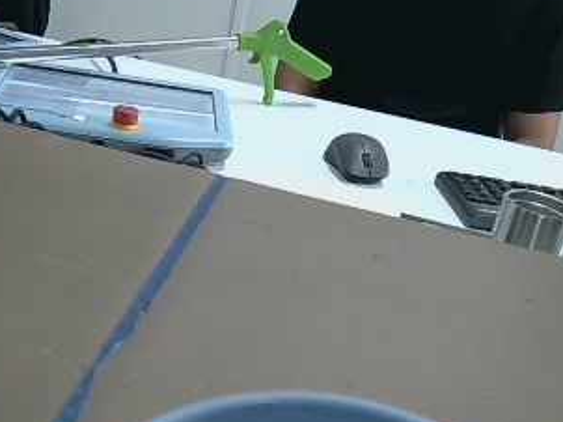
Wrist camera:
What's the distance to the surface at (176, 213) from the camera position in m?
0.583
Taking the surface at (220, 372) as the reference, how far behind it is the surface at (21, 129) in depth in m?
0.243
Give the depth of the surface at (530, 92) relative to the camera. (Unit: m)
1.492
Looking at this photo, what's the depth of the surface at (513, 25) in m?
1.454
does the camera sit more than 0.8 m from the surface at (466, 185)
Yes
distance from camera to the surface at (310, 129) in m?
1.173
